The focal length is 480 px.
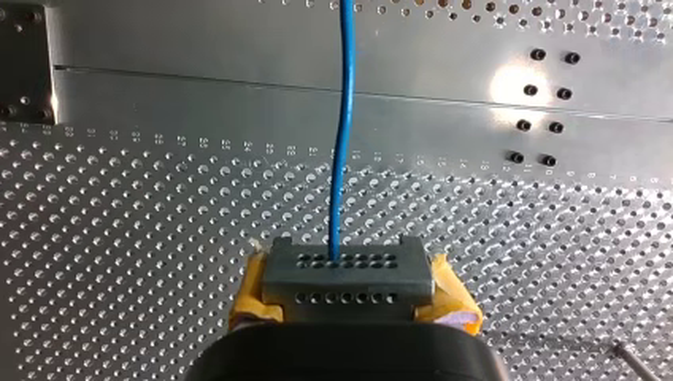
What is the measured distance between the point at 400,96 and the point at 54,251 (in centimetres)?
36.3

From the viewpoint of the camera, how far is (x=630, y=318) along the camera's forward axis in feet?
1.623

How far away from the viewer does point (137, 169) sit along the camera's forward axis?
443mm

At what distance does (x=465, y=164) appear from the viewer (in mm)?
443

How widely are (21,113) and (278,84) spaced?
0.228 m

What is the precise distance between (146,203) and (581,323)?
1.483 feet

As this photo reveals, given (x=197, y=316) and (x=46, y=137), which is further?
(x=197, y=316)

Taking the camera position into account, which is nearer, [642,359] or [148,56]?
[148,56]

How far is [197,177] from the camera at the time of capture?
1.460 ft

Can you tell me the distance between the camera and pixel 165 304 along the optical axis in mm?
485

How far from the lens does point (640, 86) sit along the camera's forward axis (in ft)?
1.384

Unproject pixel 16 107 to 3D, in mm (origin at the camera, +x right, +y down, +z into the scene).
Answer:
(-283, -85, 420)

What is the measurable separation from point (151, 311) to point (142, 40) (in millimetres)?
262

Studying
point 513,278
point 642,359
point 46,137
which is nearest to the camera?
point 46,137

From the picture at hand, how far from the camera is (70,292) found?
480 mm

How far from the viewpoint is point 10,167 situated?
1.447 feet

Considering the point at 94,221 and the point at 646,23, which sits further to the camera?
the point at 94,221

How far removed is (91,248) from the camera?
0.466m

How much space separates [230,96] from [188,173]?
0.274ft

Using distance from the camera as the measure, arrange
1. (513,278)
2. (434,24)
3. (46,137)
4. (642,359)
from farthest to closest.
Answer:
(642,359) → (513,278) → (46,137) → (434,24)

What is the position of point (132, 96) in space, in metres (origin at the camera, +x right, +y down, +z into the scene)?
(-0.181, -0.095, 0.422)

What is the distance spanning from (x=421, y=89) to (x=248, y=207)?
0.632ft

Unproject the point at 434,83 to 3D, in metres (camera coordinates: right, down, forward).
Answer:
(0.084, -0.106, 0.420)
